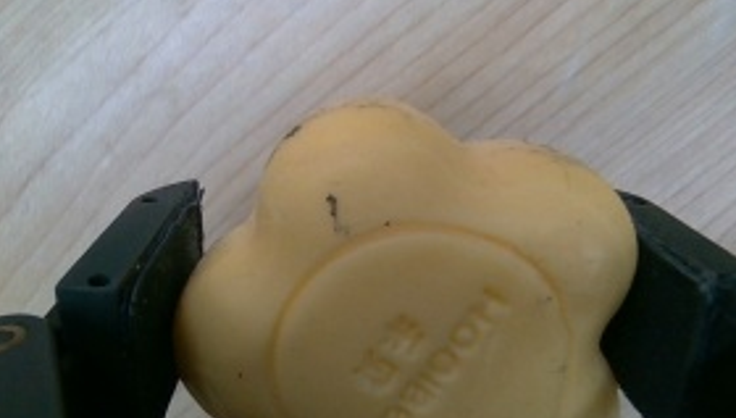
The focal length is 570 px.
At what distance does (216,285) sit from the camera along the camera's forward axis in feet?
0.218

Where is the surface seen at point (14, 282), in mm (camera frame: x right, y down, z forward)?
(-89, 18, 136)

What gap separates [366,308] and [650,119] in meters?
0.107

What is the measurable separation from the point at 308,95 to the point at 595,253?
0.082m

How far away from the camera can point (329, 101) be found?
13.3 centimetres

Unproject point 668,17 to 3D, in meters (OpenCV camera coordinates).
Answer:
(0.068, -0.044, 0.135)

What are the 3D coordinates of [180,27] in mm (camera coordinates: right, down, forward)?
(-43, -41, 127)

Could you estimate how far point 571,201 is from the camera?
68mm

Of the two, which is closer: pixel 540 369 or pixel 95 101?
pixel 540 369

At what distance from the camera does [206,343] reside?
0.219ft

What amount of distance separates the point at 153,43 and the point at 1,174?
49mm

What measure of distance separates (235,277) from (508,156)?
36mm

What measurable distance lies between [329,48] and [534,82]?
1.90 inches

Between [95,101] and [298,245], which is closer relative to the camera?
[298,245]

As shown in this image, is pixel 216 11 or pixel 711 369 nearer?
pixel 711 369

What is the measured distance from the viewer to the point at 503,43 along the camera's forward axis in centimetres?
13.3

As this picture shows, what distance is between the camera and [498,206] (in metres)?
0.065

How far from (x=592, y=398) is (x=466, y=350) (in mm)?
19

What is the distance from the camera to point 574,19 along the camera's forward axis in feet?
0.437

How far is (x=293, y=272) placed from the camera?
62mm

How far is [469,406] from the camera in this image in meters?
0.066
